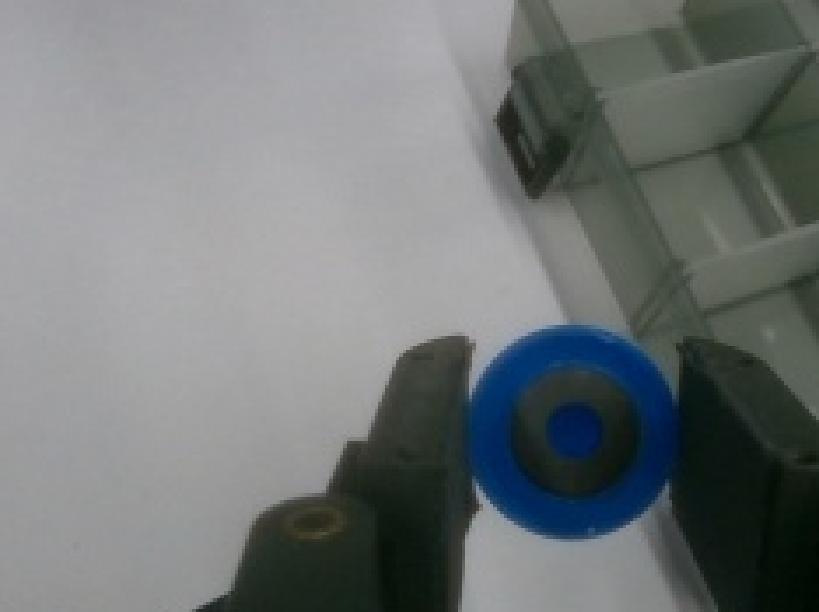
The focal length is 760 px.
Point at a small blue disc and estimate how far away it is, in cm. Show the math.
Pixel: (572, 354)
Edge pixels: (574, 326), (574, 536)
Size in pixels = 536 - 326 = 210 px
Actual size ≈ 2.5 cm
Distance from the camera = focal length · actual size / size in pixels = 760 · 2.5 / 210 = 9.0 cm
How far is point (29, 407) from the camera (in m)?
0.17
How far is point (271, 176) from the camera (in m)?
0.20
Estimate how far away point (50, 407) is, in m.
0.18
